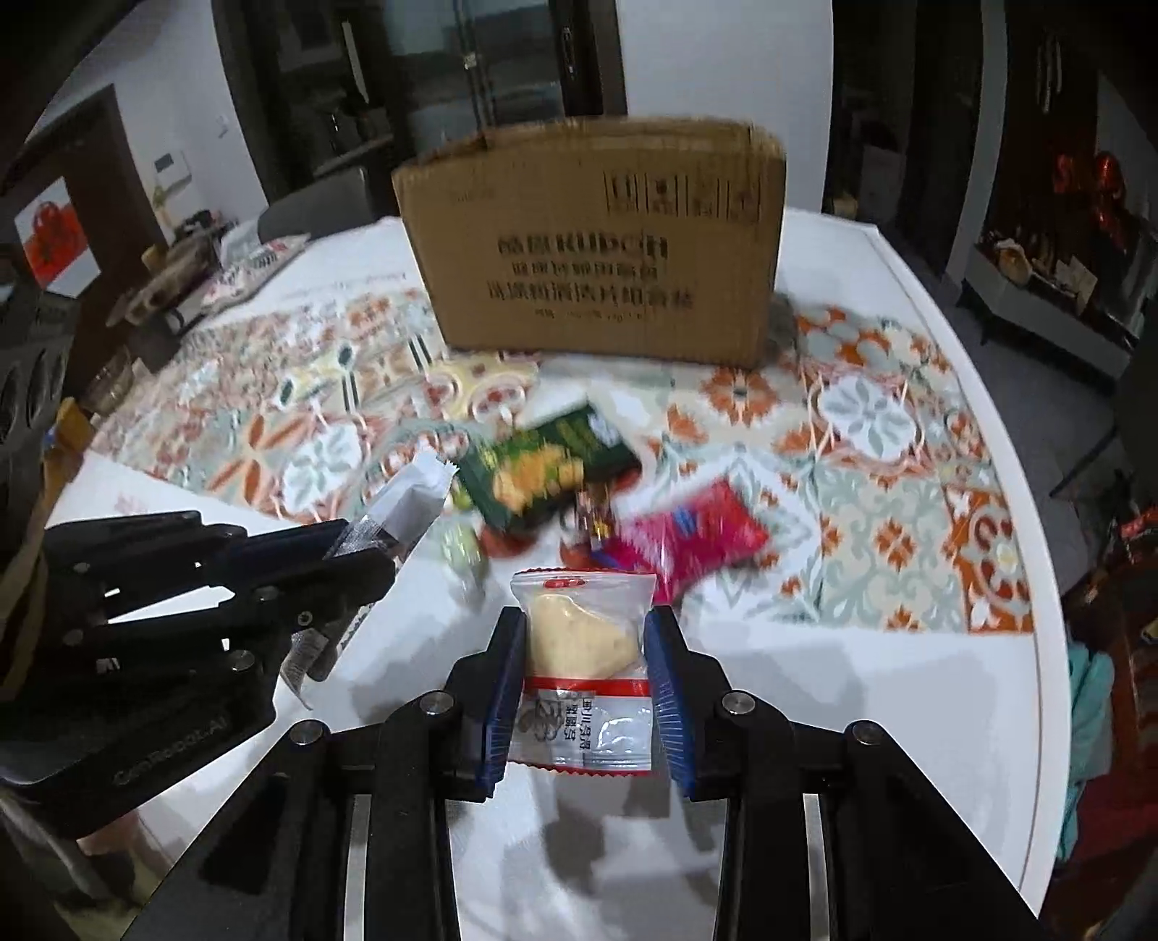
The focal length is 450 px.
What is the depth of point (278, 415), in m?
0.324
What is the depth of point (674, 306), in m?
0.252
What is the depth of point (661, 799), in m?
0.149
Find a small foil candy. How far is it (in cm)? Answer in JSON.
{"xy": [594, 518], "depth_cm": 20.8}
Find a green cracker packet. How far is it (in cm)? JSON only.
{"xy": [547, 467], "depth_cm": 22.2}
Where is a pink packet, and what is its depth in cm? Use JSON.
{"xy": [688, 536], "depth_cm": 18.6}
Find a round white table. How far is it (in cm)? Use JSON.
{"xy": [905, 688], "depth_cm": 15.5}
